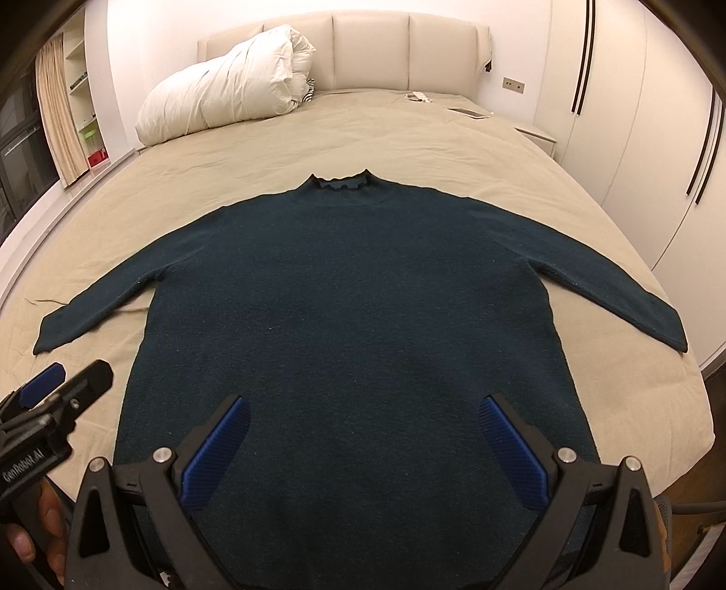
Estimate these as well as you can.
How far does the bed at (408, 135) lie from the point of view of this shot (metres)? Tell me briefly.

0.685 m, roughly.

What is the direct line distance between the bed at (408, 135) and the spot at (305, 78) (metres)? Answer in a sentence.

The distance is about 0.938 m.

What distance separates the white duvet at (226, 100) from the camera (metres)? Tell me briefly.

Roughly 0.824 m from the viewpoint.

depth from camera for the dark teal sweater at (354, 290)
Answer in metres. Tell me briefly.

0.290 m or so.

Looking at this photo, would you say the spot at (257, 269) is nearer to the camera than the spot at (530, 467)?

No

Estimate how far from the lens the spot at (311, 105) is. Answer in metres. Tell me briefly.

About 1.106 m.

